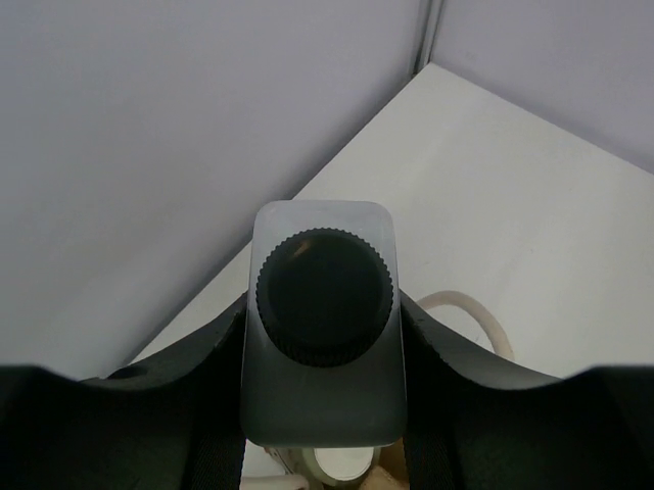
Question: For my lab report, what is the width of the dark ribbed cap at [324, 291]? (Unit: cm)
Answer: 3 cm

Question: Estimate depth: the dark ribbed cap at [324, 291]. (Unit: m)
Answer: 0.09 m

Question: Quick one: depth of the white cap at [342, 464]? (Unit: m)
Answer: 0.30 m

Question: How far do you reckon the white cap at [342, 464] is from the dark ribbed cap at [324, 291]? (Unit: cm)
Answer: 26 cm

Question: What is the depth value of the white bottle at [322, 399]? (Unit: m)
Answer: 0.10 m

